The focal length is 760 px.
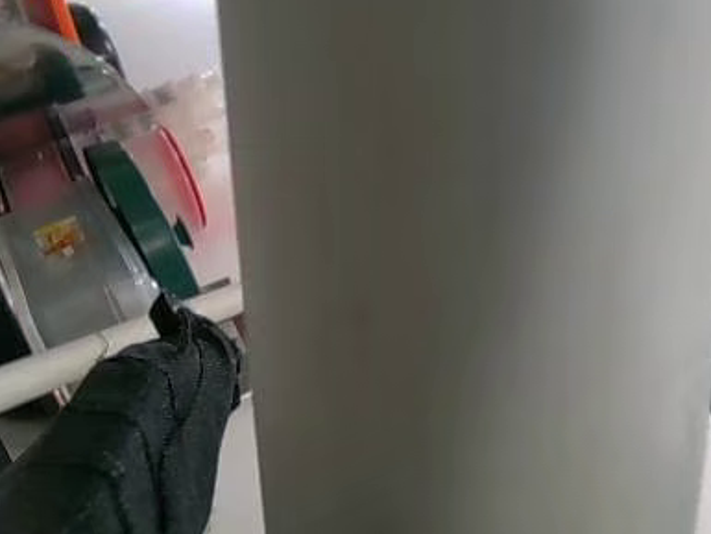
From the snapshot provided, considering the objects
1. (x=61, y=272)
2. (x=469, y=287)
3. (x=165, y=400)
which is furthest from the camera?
(x=61, y=272)

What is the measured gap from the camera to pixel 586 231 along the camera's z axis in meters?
0.056

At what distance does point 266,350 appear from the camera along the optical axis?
7.1cm

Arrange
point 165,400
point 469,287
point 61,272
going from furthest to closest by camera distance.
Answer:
point 61,272 → point 165,400 → point 469,287

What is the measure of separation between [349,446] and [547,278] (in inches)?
0.90

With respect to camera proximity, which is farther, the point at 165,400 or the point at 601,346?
the point at 165,400

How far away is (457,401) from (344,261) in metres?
0.015

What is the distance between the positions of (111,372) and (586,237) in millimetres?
53

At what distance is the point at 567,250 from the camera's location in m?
0.056

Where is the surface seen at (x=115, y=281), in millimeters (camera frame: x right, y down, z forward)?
(-288, 18, 931)

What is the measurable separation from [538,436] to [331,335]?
0.062ft

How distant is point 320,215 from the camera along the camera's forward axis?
62 millimetres

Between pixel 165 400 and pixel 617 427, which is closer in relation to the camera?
pixel 617 427

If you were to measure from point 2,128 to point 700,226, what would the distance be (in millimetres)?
1278

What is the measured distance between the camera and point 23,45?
3.653ft

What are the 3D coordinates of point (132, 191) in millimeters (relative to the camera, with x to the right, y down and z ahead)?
(-287, -98, 997)

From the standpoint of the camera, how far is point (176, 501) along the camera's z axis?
0.255 feet

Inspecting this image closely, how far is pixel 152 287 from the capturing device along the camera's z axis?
96.4cm

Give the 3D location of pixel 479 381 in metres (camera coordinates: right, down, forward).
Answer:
(0.010, 0.009, 0.060)

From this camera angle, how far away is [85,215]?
1.029m

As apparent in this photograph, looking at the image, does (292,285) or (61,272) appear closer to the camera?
(292,285)

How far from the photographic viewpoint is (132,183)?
1.002 metres

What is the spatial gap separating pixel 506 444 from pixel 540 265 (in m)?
0.015
